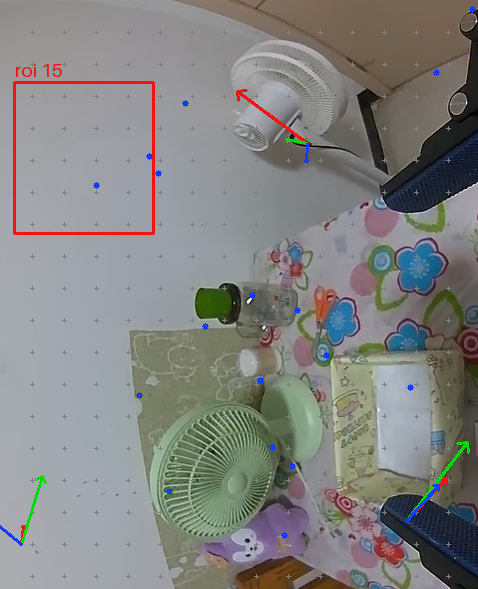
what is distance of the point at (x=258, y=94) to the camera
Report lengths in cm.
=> 68.6 cm
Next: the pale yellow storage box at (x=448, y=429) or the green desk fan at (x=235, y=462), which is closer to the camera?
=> the pale yellow storage box
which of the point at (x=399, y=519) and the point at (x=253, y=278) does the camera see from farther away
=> the point at (x=253, y=278)
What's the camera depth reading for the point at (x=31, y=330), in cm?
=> 51.4 cm
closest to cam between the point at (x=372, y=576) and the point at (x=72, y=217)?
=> the point at (x=372, y=576)
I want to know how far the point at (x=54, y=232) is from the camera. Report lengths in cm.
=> 56.9 cm
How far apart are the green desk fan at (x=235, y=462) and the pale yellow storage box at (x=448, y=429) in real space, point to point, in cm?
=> 27.9 cm
